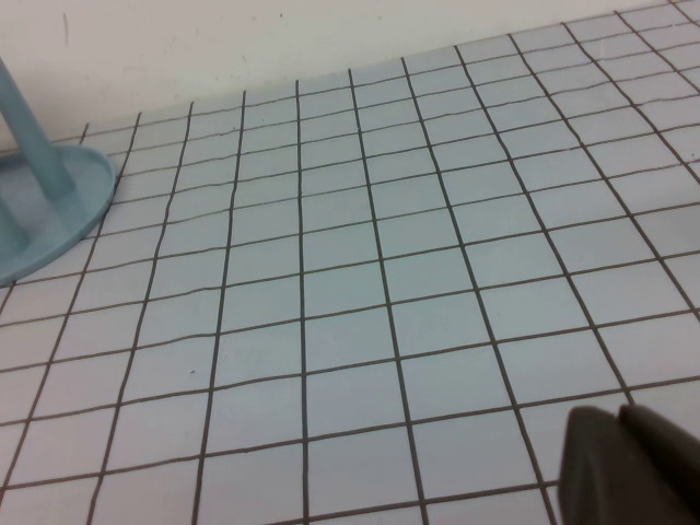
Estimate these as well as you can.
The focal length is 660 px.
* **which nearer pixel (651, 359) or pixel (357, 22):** pixel (651, 359)
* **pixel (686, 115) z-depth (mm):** 418
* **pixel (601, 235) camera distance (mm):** 348
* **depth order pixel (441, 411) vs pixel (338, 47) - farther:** pixel (338, 47)
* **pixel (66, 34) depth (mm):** 493
